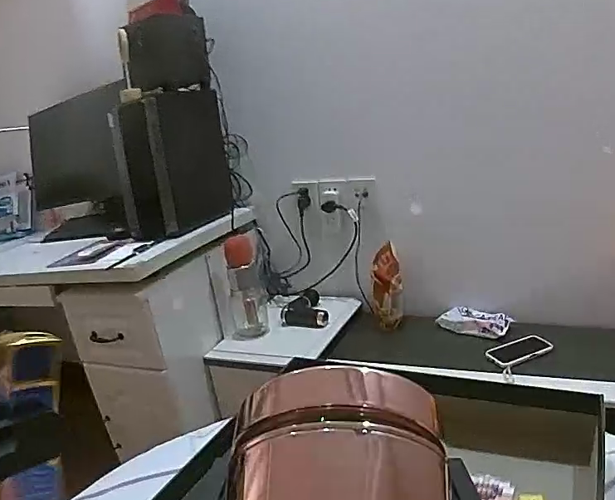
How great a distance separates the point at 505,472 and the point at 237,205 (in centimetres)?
125.4

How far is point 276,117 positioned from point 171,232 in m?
0.436

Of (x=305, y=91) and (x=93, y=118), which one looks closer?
(x=305, y=91)

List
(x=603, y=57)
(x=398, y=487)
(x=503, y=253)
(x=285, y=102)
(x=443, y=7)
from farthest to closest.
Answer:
(x=285, y=102)
(x=503, y=253)
(x=443, y=7)
(x=603, y=57)
(x=398, y=487)

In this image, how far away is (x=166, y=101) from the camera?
3.923ft

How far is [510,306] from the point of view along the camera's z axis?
127.5 cm

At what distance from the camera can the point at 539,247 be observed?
1.203 meters

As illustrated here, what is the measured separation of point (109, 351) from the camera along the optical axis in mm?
1153

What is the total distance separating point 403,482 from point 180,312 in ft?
3.768

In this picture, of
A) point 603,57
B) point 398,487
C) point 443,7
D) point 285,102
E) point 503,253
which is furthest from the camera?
point 285,102

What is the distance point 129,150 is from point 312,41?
0.544 metres

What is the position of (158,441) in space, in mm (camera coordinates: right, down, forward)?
(-386, 475, 1204)

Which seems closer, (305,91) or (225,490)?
(225,490)

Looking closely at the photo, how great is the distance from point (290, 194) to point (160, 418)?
2.278 ft

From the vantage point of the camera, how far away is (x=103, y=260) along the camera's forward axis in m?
1.136

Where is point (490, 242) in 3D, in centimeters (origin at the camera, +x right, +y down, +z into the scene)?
(46.3, -3.0, 125.5)

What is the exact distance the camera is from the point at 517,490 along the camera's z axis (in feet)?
1.050

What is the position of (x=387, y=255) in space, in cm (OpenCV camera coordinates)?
(20.3, 1.2, 130.9)

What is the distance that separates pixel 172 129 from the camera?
121.9cm

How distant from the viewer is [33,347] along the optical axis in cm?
16.7

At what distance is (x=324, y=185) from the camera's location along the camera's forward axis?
1.395m

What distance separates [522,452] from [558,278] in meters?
0.970

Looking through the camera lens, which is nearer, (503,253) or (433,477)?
(433,477)
